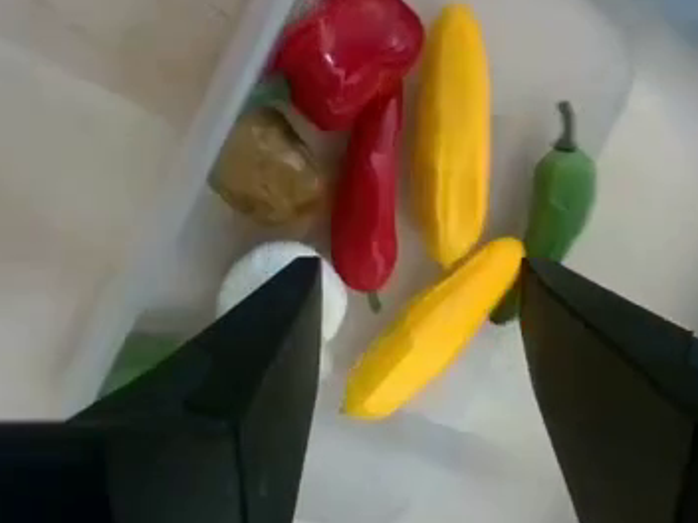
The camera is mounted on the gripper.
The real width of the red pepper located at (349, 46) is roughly 32 millimetres.
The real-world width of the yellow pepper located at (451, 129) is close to 18 millimetres.
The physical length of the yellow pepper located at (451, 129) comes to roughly 64 millimetres.
